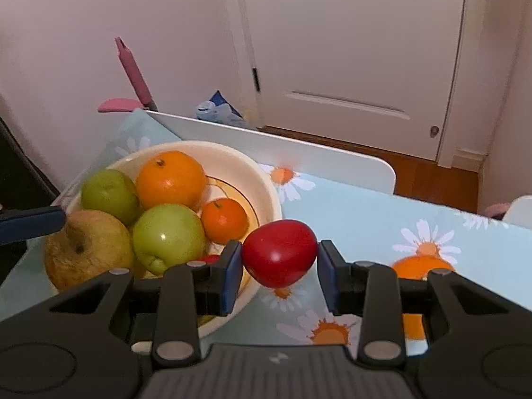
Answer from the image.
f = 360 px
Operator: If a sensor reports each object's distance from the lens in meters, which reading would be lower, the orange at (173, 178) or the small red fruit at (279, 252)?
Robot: the small red fruit
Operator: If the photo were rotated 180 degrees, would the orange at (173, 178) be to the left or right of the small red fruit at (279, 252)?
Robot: right
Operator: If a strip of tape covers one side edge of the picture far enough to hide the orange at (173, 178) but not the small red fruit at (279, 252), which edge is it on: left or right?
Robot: left
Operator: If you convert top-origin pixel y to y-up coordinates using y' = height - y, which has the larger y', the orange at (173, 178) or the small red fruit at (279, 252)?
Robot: the orange
